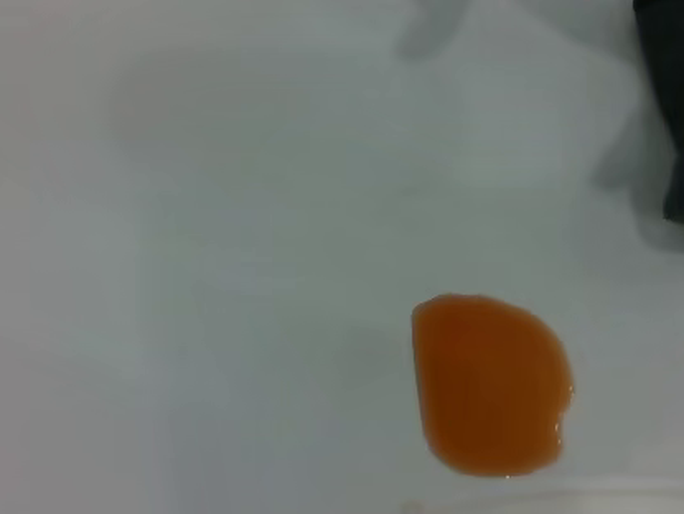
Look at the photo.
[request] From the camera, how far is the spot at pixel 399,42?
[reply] 319 millimetres
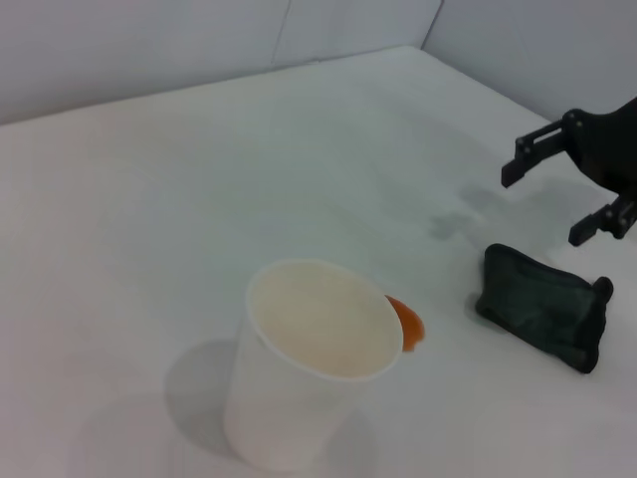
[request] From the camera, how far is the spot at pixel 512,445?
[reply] 358 millimetres
